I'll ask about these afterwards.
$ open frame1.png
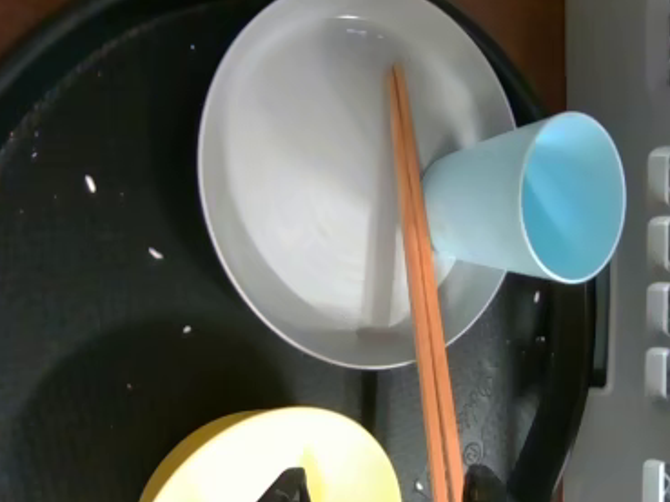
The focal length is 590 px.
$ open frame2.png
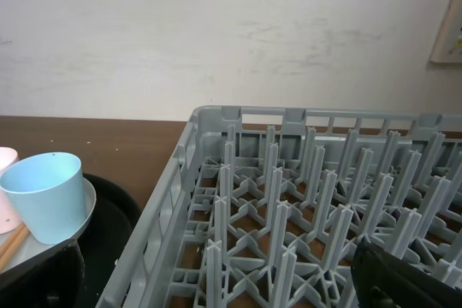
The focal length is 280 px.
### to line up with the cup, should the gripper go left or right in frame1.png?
right

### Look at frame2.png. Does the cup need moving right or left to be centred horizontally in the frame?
right

